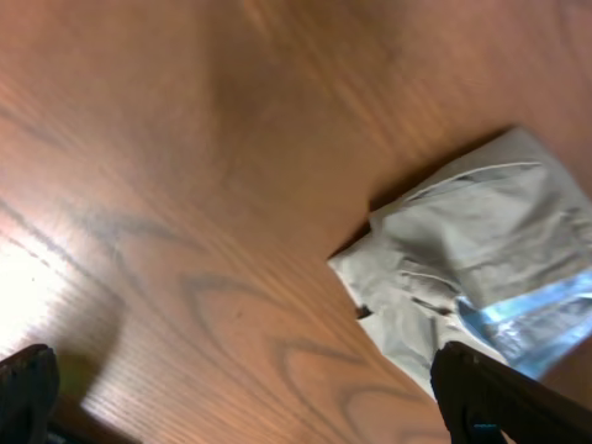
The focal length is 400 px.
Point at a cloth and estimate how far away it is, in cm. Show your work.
Position in the image: (486, 267)
Edge pixels: (423, 181), (545, 370)
Span in the image = √((545 − 423)² + (370 − 181)²) = 225 px
Real span ≈ 19.3 cm
Distance = focal length × real span / span in the image = 400 × 19.3 / 225 = 34.3 cm
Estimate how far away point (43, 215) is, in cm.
33.1
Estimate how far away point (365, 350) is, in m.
0.423
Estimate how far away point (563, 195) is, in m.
0.337
